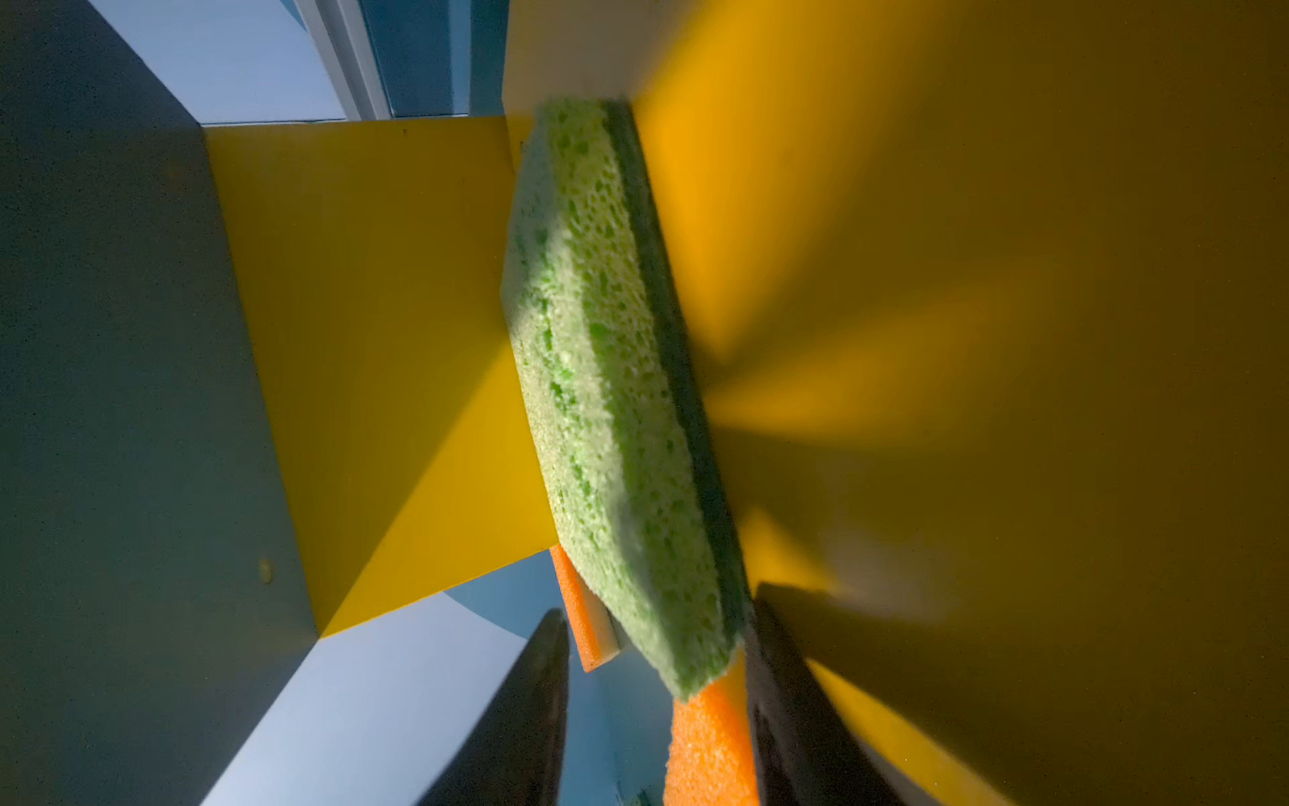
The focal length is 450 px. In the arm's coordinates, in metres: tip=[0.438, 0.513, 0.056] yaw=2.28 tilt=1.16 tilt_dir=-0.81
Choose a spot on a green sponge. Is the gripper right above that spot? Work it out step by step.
Green sponge: at (588, 295)
Where the gripper would land: (650, 628)
Error right in the picture ≈ -0.032 m
Error up in the picture ≈ 0.058 m
Picture right, in the arm's axes = (cos(yaw), sin(yaw)) = (cos(2.28), sin(2.28)) = (-0.651, 0.759)
Picture up, in the arm's axes = (-sin(yaw), cos(yaw)) = (-0.759, -0.651)
Move = error right · picture right + error up · picture up = -0.032 · (-0.651, 0.759) + 0.058 · (-0.759, -0.651) = (-0.023, -0.062) m
Target = tip + move = (0.438, 0.513) + (-0.023, -0.062) = (0.415, 0.451) m
Distance to move = √((-0.023)² + (-0.062)²) = 0.066 m
Lined up (within 0.02 m)? 0.066 ≥ 0.02, so no
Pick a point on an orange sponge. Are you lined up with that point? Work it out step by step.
Orange sponge: at (709, 765)
Where the gripper would land: (650, 628)
Error right in the picture ≈ 0.007 m
Error up in the picture ≈ -0.058 m
Picture right, in the arm's axes = (cos(yaw), sin(yaw)) = (cos(2.28), sin(2.28)) = (-0.651, 0.759)
Picture up, in the arm's axes = (-sin(yaw), cos(yaw)) = (-0.759, -0.651)
Move = error right · picture right + error up · picture up = 0.007 · (-0.651, 0.759) + (-0.058) · (-0.759, -0.651) = (0.039, 0.043) m
Target = tip + move = (0.438, 0.513) + (0.039, 0.043) = (0.477, 0.556) m
Distance to move = √(0.039² + 0.043²) = 0.058 m
Lined up (within 0.02 m)? 0.058 ≥ 0.02, so no
